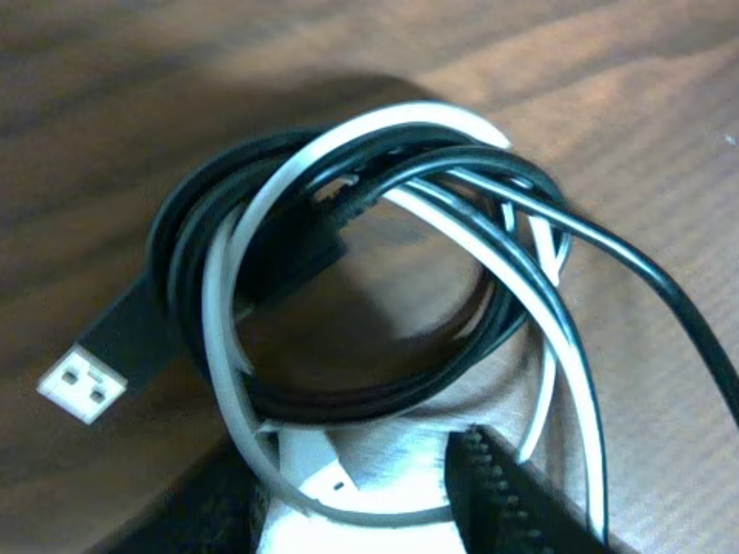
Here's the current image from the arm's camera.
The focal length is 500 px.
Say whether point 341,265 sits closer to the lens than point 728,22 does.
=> Yes
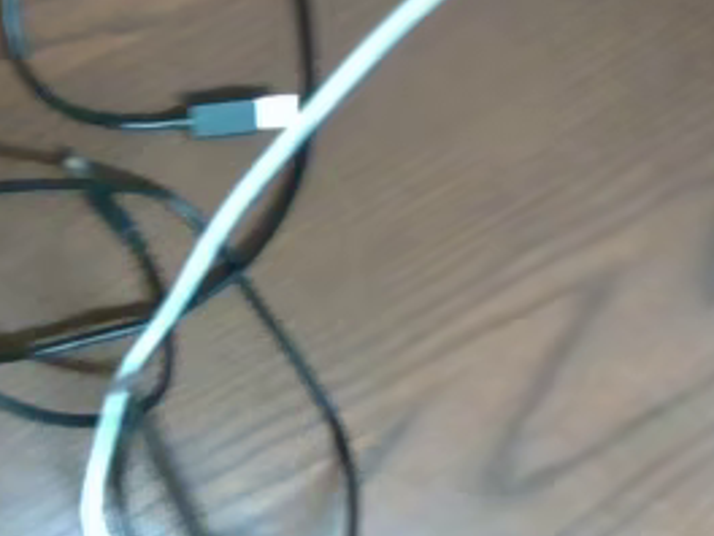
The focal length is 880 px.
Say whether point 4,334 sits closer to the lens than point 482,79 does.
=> Yes
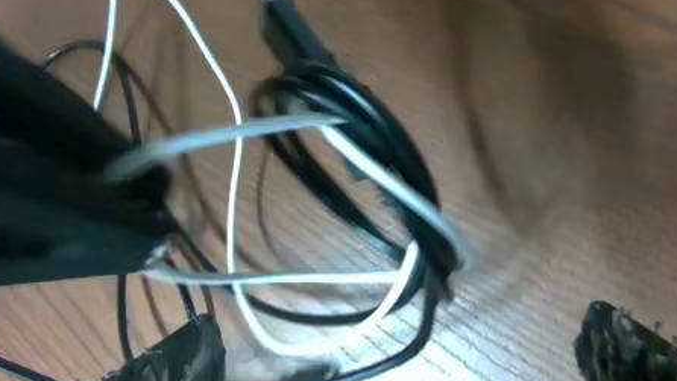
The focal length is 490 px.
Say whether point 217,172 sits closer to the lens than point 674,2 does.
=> No
